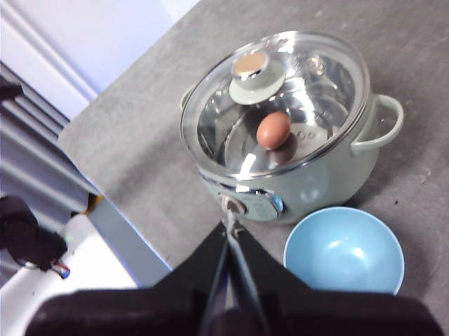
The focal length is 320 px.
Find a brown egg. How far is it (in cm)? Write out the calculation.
Location: (273, 131)
Endpoints: (259, 144), (287, 116)
Apparent size = sqrt((287 - 259)**2 + (144 - 116)**2) = 40 px
Physical size ~ 5.5 cm
Depth = focal length * physical size / apparent size = 320 * 5.5 / 40 = 44.0 cm
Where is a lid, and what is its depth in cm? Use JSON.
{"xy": [306, 76], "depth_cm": 45.2}
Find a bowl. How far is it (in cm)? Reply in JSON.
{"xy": [342, 250], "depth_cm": 38.3}
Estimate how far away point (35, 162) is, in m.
1.599
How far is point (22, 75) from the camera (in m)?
1.356
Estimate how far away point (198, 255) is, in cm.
9.7
